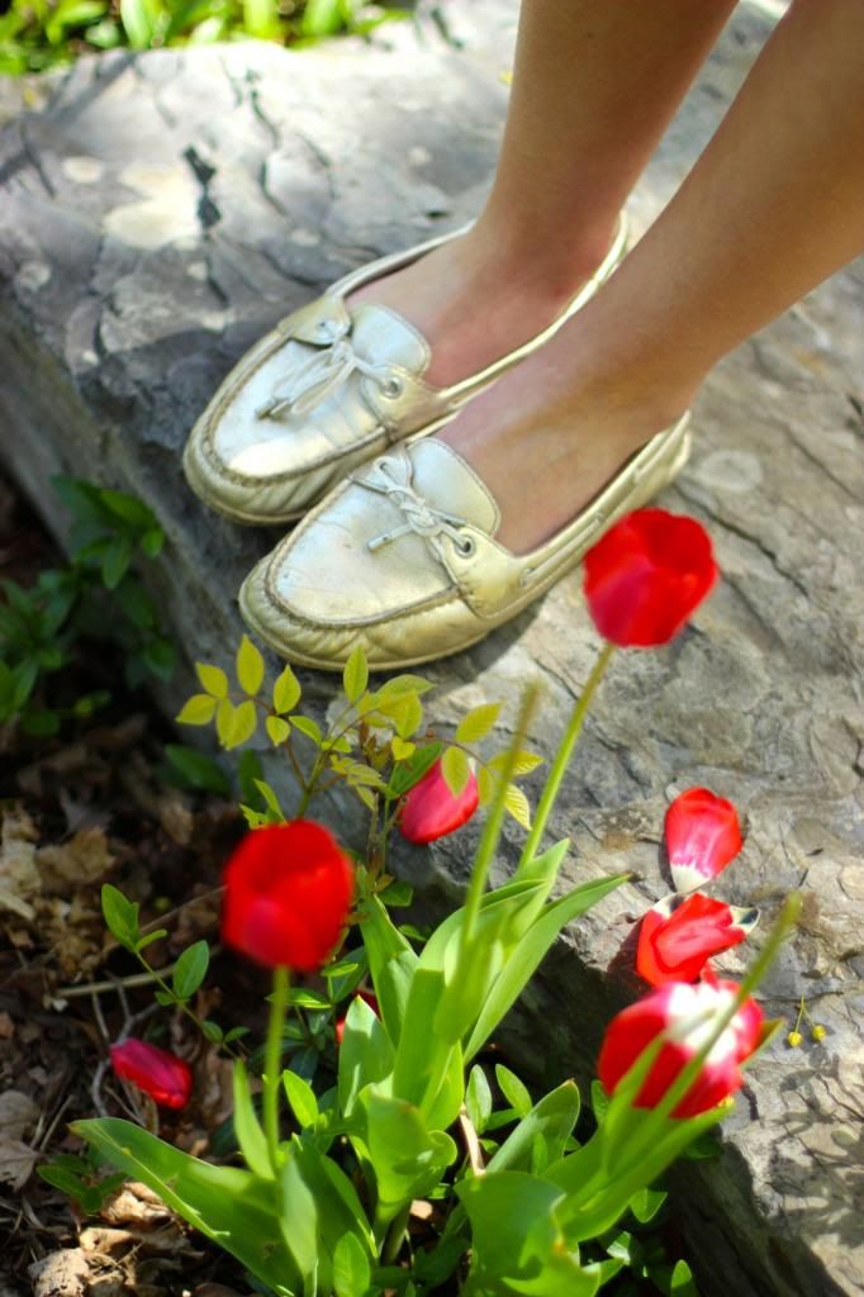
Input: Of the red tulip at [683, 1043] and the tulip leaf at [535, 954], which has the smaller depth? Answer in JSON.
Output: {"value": "red tulip"}
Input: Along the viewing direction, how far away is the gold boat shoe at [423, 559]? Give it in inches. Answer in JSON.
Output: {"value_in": 37.5}
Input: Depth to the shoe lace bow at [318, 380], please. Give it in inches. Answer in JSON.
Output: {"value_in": 39.5}
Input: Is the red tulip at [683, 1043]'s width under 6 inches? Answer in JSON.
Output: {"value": true}
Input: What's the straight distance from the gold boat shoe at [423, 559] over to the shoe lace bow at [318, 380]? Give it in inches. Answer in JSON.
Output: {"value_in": 4.8}
